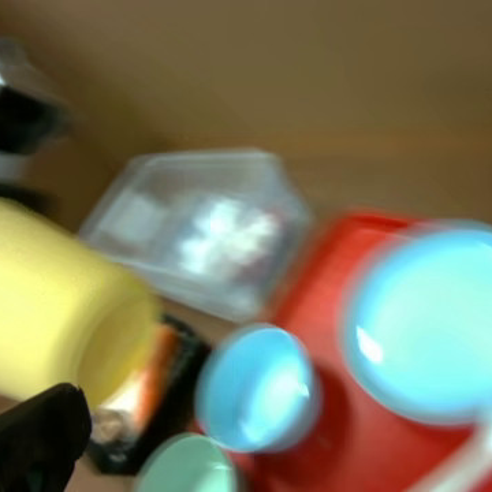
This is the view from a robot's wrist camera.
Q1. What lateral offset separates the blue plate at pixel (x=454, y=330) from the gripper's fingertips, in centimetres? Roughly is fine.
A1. Right by 14 centimetres.

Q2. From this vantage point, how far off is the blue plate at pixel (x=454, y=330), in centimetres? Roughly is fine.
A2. About 39 centimetres.

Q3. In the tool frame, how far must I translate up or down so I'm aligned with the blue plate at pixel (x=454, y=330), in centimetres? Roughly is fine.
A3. Down by 16 centimetres.

